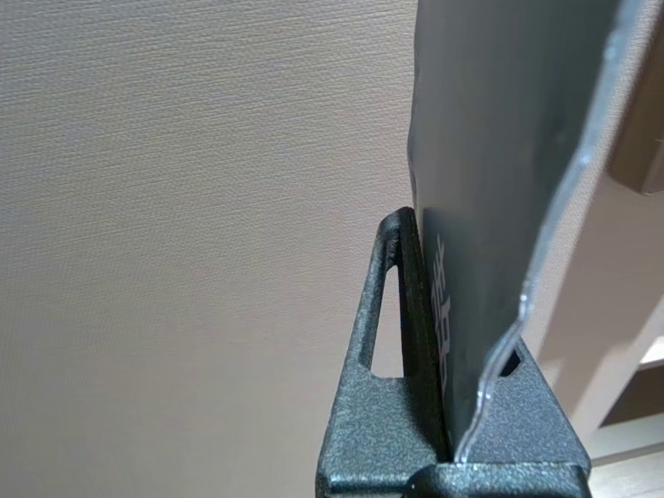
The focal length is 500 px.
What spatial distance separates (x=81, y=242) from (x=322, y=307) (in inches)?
4.06

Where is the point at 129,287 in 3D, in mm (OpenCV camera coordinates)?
(-78, 15, 202)

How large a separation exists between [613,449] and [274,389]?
0.863 metres

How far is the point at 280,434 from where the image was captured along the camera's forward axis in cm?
31.5

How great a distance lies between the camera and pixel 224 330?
0.763 feet

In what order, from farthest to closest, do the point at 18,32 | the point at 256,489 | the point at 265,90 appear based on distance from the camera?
1. the point at 256,489
2. the point at 265,90
3. the point at 18,32

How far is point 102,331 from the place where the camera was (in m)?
0.217

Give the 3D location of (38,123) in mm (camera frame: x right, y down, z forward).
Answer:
(-83, -36, 149)

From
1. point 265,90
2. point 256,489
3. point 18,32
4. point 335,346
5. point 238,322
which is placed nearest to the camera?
point 18,32

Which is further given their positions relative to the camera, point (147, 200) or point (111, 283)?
point (111, 283)

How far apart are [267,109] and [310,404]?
19.4cm

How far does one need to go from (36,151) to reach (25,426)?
162mm

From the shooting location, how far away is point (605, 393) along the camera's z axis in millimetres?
387

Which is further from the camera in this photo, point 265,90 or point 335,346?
point 335,346

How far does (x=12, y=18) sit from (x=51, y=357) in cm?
14.4

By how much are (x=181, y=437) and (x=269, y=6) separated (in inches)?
9.51

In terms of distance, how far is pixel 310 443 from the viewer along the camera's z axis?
333 millimetres

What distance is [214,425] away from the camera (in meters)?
0.290

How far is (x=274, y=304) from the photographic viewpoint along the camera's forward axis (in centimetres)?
22.7

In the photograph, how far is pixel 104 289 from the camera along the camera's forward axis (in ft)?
0.657

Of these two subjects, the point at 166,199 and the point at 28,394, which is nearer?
the point at 166,199

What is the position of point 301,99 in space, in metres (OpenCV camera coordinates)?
(-0.009, -0.047, 0.160)

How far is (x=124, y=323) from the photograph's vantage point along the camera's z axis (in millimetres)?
216
